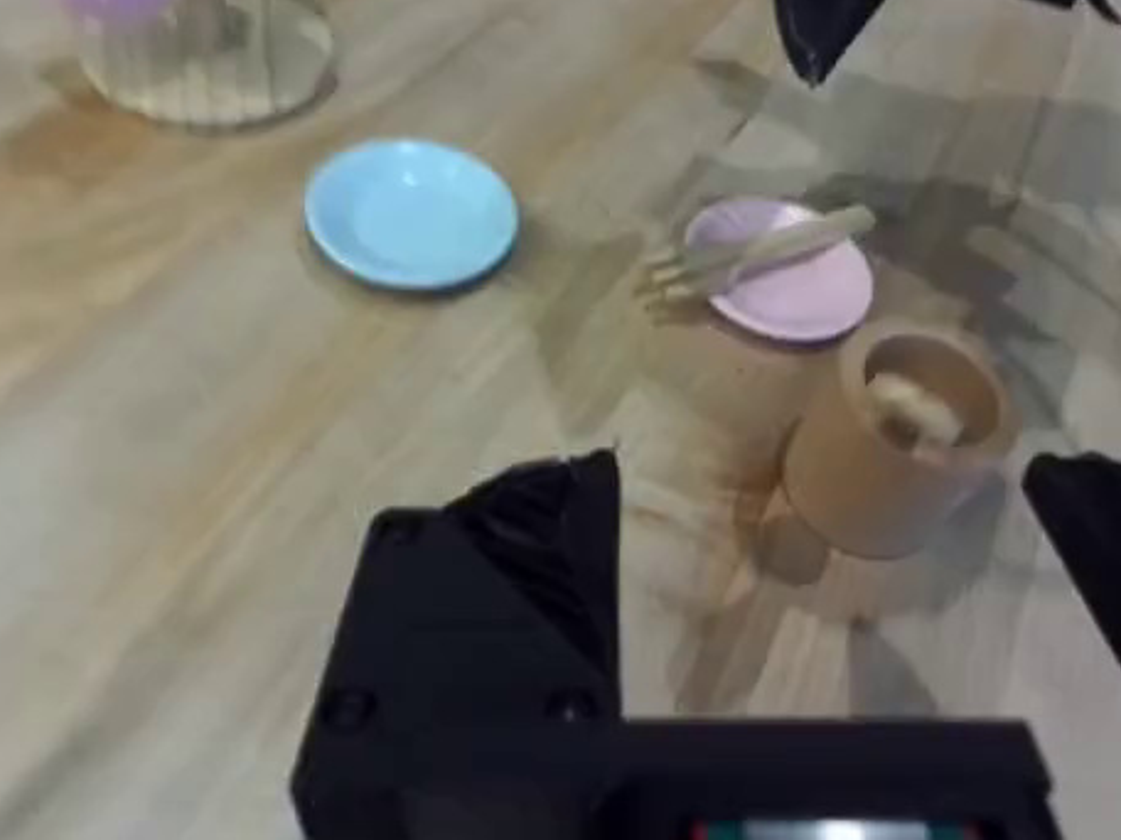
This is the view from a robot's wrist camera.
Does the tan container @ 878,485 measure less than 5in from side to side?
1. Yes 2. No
1
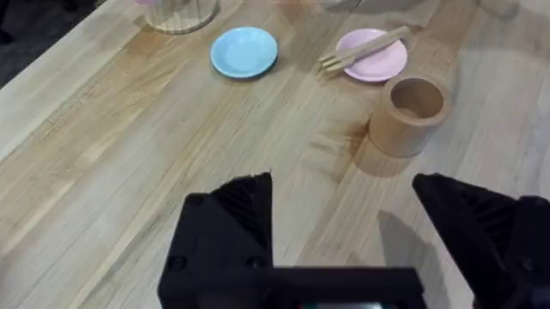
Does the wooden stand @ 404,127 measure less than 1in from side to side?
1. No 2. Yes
1
